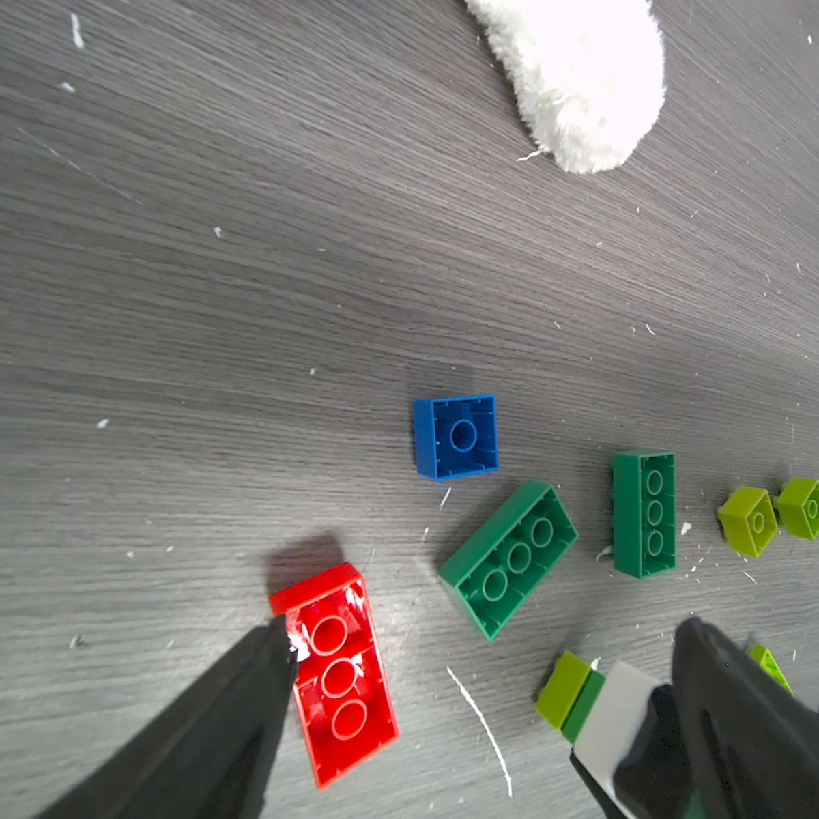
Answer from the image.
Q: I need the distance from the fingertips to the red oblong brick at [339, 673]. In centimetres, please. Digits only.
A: 10.1
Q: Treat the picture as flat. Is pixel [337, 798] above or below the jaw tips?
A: below
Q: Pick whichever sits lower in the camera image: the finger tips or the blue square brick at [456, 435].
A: the finger tips
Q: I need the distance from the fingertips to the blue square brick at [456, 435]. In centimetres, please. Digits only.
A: 11.1
